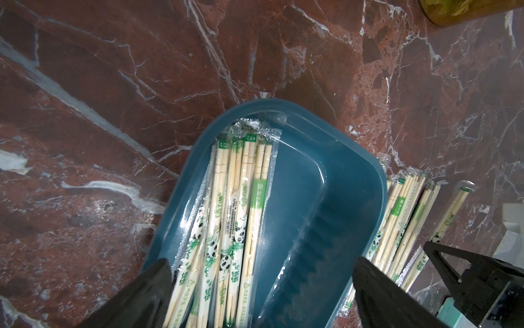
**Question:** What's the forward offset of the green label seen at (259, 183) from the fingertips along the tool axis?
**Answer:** ~3.0 inches

